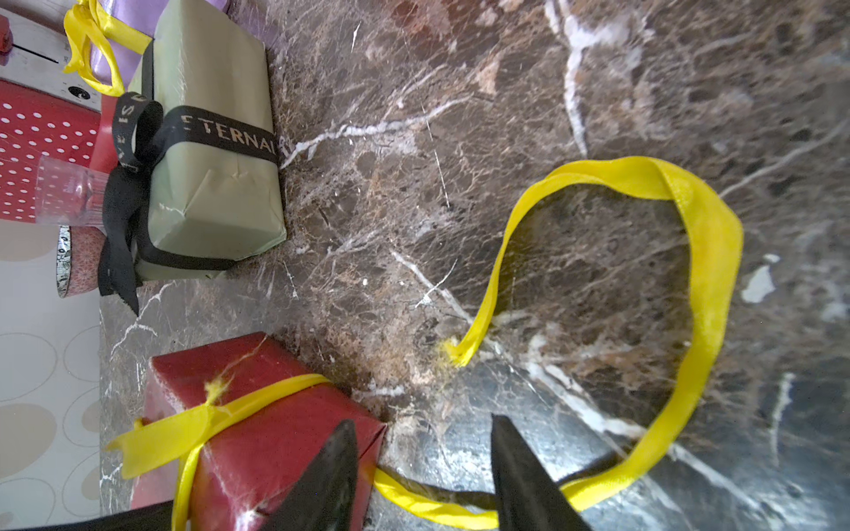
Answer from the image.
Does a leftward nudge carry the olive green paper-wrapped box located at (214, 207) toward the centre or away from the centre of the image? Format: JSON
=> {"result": "away from the centre"}
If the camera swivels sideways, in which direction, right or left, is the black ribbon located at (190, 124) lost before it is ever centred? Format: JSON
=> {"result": "right"}
